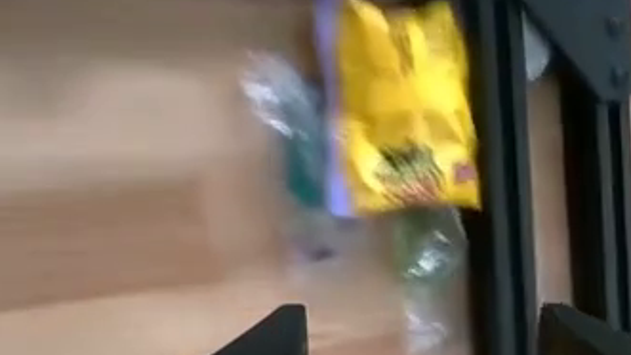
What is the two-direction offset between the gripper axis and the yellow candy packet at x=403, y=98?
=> left: 0.1 inches, then up: 0.9 inches
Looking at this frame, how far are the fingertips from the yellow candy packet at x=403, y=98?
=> 4.4 inches
